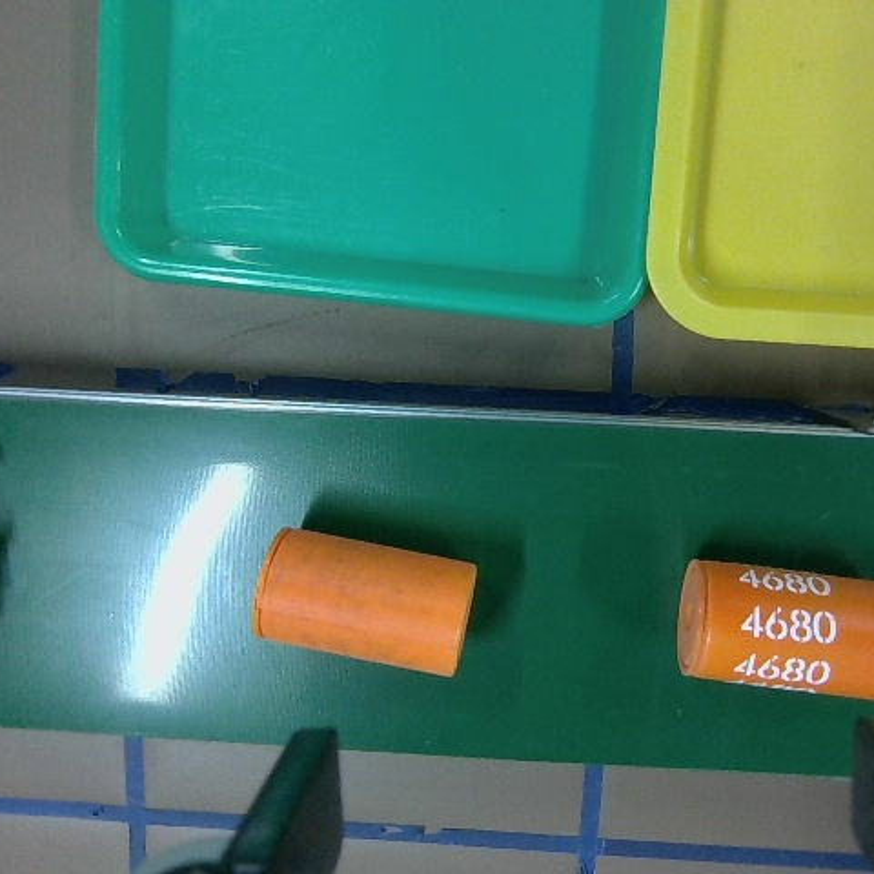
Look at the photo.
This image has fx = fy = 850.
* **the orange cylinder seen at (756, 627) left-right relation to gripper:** Right
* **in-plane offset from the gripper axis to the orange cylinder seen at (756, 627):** Right by 7.3 centimetres, down by 3.1 centimetres
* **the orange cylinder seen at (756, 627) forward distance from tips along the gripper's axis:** 15.4 centimetres
